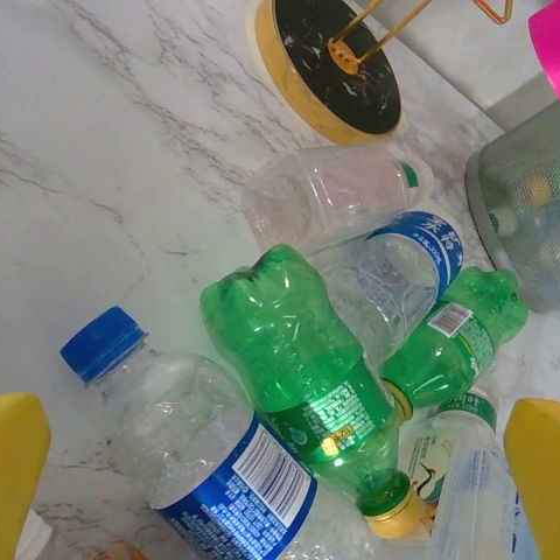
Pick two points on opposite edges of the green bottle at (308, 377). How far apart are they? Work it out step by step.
Real span ~ 15.9 cm
Opposite edges: (243, 268), (401, 534)
Span in the image = sqrt((401 - 243)**2 + (534 - 268)**2) = 309 px
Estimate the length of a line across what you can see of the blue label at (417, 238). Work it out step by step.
Real span ~ 5.6 cm
Opposite edges: (395, 219), (458, 273)
Span in the image = sqrt((458 - 395)**2 + (273 - 219)**2) = 83 px
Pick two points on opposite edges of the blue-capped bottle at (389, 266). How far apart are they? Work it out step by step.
Real span ~ 5.9 cm
Opposite edges: (367, 238), (426, 313)
Span in the image = sqrt((426 - 367)**2 + (313 - 238)**2) = 95 px
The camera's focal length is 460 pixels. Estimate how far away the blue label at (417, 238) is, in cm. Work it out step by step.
Distance from the camera = focal length * real span / span in the image = 460 * 5.6 / 83 = 31.0 cm
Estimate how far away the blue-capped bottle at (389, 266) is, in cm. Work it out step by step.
Distance from the camera = focal length * real span / span in the image = 460 * 5.9 / 95 = 28.6 cm
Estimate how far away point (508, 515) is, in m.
0.26
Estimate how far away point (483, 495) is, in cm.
25.6
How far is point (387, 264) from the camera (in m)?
0.28
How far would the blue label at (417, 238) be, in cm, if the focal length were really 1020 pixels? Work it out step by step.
Distance from the camera = focal length * real span / span in the image = 1020 * 5.6 / 83 = 68.8 cm
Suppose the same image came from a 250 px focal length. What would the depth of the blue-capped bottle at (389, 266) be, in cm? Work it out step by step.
Distance from the camera = focal length * real span / span in the image = 250 * 5.9 / 95 = 15.5 cm
